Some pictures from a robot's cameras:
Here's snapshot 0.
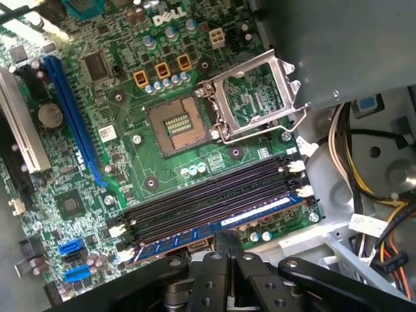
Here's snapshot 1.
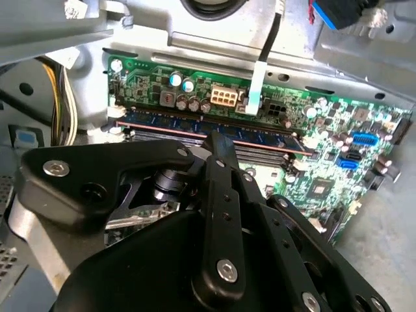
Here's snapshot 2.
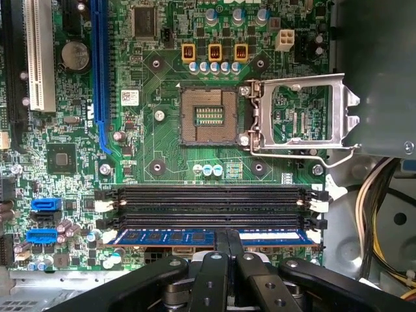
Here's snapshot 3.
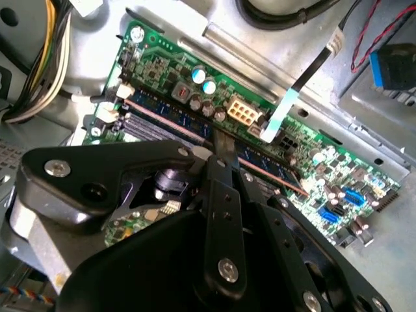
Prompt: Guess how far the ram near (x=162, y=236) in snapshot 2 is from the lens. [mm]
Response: 179 millimeters

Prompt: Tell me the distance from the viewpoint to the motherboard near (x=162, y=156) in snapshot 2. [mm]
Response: 190 millimeters

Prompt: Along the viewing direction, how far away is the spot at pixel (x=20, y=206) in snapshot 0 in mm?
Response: 217 millimeters

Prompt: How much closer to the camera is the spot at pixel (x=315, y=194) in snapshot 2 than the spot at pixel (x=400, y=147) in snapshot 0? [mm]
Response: 43 millimeters

